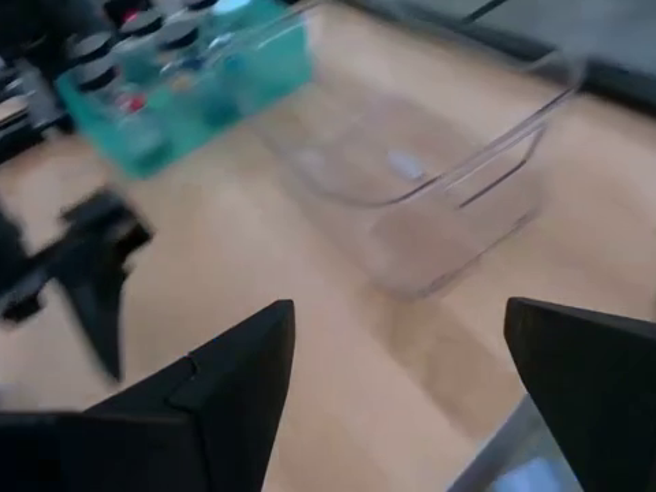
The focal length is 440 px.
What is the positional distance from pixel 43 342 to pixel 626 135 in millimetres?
500

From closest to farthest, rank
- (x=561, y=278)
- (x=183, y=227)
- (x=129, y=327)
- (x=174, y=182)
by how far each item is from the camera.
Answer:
(x=561, y=278) < (x=129, y=327) < (x=183, y=227) < (x=174, y=182)

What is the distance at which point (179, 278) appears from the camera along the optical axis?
1.242ft

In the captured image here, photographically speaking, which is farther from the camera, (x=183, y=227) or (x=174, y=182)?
(x=174, y=182)

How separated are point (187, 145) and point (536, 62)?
0.37 metres

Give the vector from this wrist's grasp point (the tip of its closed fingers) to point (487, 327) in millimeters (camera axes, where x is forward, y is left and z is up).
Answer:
(166, -81, -34)

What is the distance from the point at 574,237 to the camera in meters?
0.30

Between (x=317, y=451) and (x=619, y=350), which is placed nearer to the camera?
(x=619, y=350)

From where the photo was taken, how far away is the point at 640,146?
328mm

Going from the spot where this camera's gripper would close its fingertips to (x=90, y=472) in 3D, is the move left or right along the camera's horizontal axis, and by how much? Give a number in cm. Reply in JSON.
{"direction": "left", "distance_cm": 4.1}

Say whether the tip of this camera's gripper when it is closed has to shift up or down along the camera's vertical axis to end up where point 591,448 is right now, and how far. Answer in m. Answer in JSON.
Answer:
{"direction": "down", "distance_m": 0.017}

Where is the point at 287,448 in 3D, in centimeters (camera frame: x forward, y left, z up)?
(26.5, 2.3, -11.9)

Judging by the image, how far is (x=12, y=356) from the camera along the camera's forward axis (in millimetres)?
376

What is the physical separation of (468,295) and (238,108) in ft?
1.10

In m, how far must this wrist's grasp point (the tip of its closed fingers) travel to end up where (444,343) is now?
0.18

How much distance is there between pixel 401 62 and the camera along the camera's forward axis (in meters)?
0.50

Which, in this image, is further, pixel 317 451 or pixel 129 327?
pixel 129 327

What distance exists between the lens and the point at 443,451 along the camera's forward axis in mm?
238

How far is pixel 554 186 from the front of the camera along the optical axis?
328 mm

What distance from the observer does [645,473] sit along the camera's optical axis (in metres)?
0.06

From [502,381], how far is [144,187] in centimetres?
39.1

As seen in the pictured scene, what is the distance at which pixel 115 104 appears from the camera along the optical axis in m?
0.48

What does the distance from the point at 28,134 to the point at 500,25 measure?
211.4 cm

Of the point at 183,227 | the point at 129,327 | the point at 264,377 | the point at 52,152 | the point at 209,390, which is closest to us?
the point at 209,390

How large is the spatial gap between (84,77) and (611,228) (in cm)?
49.9

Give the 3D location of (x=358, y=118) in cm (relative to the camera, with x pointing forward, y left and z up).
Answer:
(45.0, -3.2, 13.0)

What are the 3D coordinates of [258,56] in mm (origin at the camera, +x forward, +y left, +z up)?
(472, 71, 199)
